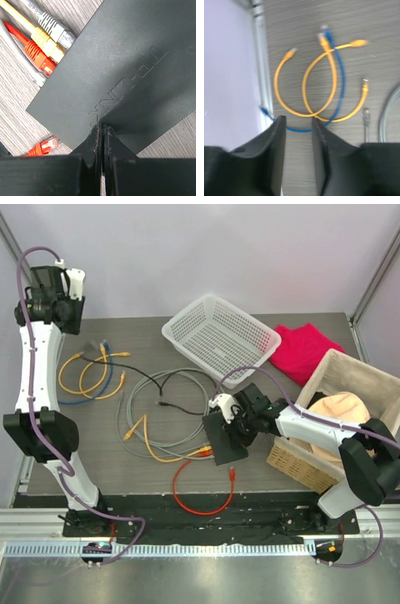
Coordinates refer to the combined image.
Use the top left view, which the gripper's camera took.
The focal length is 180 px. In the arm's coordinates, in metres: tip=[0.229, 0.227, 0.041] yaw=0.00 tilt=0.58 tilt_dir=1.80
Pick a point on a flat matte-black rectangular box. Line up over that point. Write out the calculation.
Flat matte-black rectangular box: at (143, 68)
Going straight down, the gripper lands at: (105, 127)
Gap right in the picture ≈ 0.028 m
Gap up in the picture ≈ 0.052 m
Picture right, in the arm's axes = (cos(yaw), sin(yaw)) = (cos(0.00), sin(0.00)) = (1.000, 0.000)
Picture up, in the arm's axes = (-sin(yaw), cos(yaw)) = (0.000, 1.000)
Move = gap right × picture right + gap up × picture up = 0.028 × (1.000, 0.000) + 0.052 × (0.000, 1.000) = (0.028, 0.052) m
New position = tip + move = (0.229, 0.227) + (0.028, 0.052) = (0.257, 0.279) m
Distance to move = √(0.028² + 0.052²) = 0.059 m
Already lined up (within 0.02 m)? 0.059 ≥ 0.02, so no
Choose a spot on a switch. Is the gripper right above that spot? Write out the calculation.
Switch: at (152, 63)
Going straight down, the gripper lands at: (105, 127)
Gap right in the picture ≈ 0.035 m
Gap up in the picture ≈ 0.055 m
Picture right, in the arm's axes = (cos(yaw), sin(yaw)) = (cos(0.00), sin(0.00)) = (1.000, 0.000)
Picture up, in the arm's axes = (-sin(yaw), cos(yaw)) = (0.000, 1.000)
Move = gap right × picture right + gap up × picture up = 0.035 × (1.000, 0.000) + 0.055 × (0.000, 1.000) = (0.035, 0.055) m
New position = tip + move = (0.229, 0.227) + (0.035, 0.055) = (0.264, 0.282) m
Distance to move = √(0.035² + 0.055²) = 0.065 m
Lined up (within 0.02 m)? 0.065 ≥ 0.02, so no
